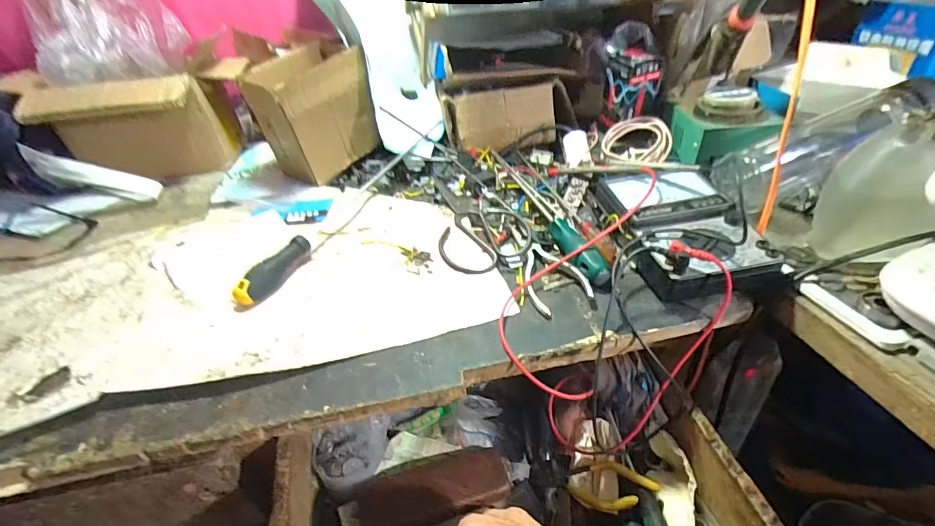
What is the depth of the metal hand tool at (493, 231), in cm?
53.0
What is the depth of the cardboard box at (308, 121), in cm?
63.1
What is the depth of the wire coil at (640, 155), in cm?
57.8
